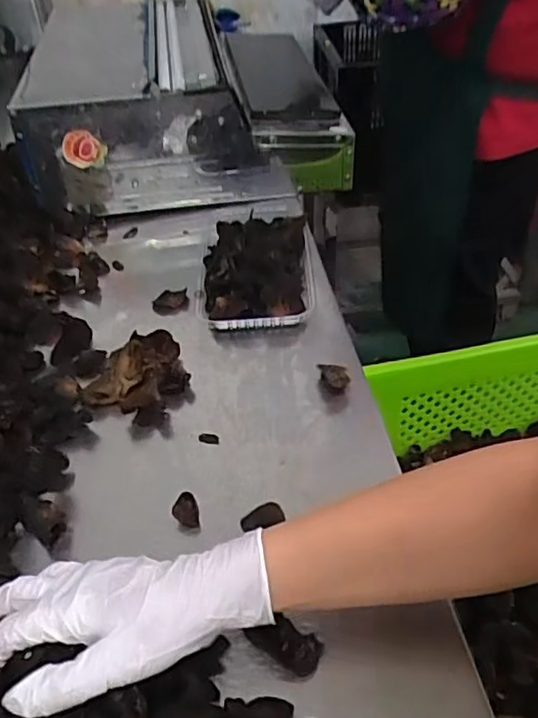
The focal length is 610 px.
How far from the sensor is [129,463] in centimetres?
54.5

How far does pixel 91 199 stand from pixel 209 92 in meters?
0.22

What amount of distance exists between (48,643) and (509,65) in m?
0.81

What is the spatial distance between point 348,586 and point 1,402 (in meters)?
0.35

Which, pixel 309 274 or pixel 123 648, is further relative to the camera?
pixel 309 274

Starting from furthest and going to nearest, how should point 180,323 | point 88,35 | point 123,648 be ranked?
point 88,35 → point 180,323 → point 123,648

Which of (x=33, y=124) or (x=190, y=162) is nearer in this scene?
(x=33, y=124)

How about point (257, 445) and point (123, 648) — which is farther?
point (257, 445)

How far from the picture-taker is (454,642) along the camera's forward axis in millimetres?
423

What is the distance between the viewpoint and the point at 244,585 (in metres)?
0.35

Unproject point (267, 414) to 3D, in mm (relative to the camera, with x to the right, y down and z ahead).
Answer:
(-1, 51, 559)

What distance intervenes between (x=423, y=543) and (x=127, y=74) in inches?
32.25

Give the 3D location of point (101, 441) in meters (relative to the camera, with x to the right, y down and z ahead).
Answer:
(-0.156, 0.077, 0.567)

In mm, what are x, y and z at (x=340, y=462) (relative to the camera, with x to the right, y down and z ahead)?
(58, 84, 502)

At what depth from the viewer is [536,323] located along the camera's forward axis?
1.89 m

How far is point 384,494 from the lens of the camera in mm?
377

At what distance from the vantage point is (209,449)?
0.54 meters

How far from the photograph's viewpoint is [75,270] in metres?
0.74

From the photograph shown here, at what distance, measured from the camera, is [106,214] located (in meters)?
0.85

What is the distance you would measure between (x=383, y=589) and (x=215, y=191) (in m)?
0.63

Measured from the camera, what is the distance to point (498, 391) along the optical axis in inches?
30.21

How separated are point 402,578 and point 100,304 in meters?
0.51

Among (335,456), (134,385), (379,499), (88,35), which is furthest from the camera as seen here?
(88,35)
